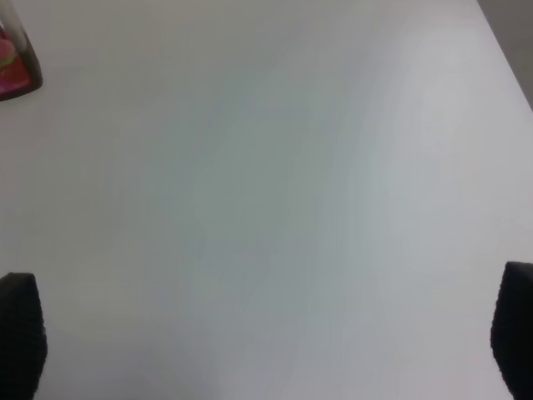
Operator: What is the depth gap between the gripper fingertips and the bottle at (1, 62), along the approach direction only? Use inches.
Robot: approximately 13.9 in
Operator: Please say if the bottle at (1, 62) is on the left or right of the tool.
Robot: left
